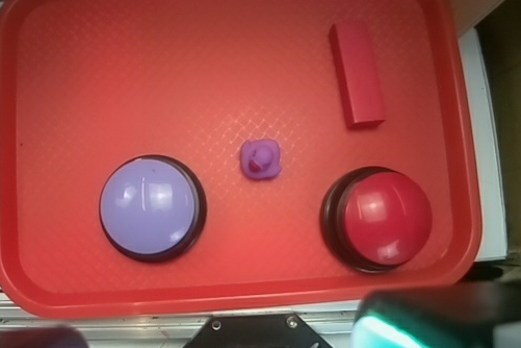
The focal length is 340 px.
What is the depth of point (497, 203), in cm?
30.9
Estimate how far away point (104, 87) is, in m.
0.29
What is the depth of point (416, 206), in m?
0.26
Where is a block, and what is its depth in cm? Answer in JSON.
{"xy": [357, 75], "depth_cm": 28.5}
